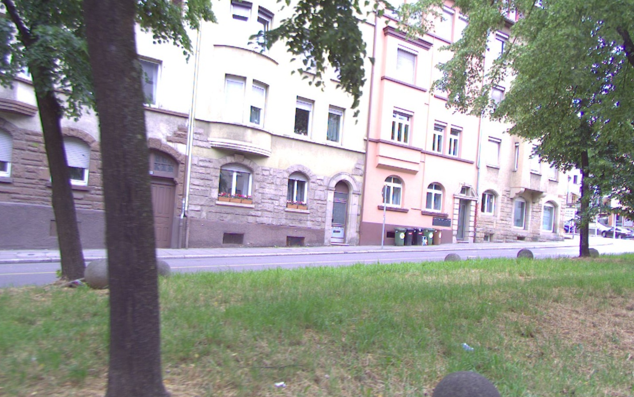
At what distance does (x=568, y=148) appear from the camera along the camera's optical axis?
1612 centimetres

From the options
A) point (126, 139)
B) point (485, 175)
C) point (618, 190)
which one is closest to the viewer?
point (126, 139)

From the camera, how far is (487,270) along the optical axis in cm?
964

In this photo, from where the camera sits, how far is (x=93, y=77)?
2682 millimetres

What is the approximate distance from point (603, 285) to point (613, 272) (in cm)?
210

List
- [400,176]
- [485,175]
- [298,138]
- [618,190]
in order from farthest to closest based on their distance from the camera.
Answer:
[485,175], [400,176], [298,138], [618,190]

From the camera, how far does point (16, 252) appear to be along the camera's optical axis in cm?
1286

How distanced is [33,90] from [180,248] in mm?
10512

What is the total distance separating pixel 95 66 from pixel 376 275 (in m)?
6.25

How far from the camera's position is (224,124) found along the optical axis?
721 inches

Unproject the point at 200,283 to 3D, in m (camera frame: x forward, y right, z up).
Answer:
(6.69, -1.82, -1.27)

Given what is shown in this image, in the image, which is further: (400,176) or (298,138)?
(400,176)

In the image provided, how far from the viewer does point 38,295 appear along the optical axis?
18.1 feet

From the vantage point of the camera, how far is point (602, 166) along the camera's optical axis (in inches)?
558

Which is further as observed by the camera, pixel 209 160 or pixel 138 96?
pixel 209 160

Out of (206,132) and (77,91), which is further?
(206,132)

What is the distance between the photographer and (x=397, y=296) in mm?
6041

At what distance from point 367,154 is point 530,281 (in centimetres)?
1513

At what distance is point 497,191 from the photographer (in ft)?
93.9

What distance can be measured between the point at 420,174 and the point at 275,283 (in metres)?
19.3

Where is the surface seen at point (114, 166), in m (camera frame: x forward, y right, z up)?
(2.68, -1.25, 0.19)

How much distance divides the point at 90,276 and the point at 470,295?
228 inches

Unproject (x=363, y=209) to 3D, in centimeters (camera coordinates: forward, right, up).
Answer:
(2271, 240, -55)
